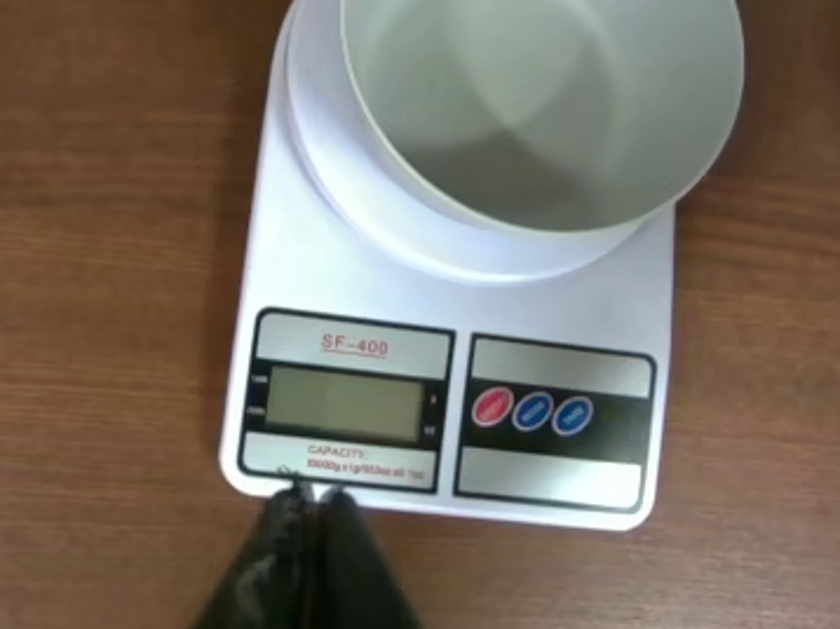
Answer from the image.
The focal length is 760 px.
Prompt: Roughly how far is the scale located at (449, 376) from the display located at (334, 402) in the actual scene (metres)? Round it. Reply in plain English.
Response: The distance from the scale located at (449, 376) to the display located at (334, 402) is 0.04 m.

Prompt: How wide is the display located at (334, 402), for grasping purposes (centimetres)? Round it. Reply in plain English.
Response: Side to side, the width of the display located at (334, 402) is about 2 cm.

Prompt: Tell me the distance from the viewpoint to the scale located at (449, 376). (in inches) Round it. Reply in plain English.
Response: The estimated depth of the scale located at (449, 376) from the camera is 10 in.

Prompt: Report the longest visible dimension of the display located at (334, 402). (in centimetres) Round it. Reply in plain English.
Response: Judging from the image, the display located at (334, 402) is about 5 cm long.

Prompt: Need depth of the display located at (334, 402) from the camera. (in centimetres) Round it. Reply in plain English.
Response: The display located at (334, 402) is at a depth of 26 cm.

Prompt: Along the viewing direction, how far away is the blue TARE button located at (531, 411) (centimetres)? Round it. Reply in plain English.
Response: Relative to the camera, the blue TARE button located at (531, 411) sits at a depth of 26 cm.

